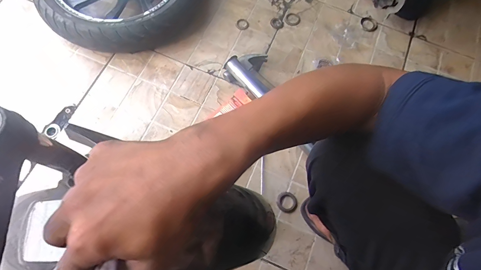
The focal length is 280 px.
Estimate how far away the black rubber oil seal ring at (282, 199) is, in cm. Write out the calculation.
Opposite edges: (287, 191), (287, 213)
Actual span ~ 5.5 cm
Span in the image = 213 - 191 = 22 px
Distance from the camera = focal length * actual span / span in the image = 280 * 5.5 / 22 = 70.0 cm
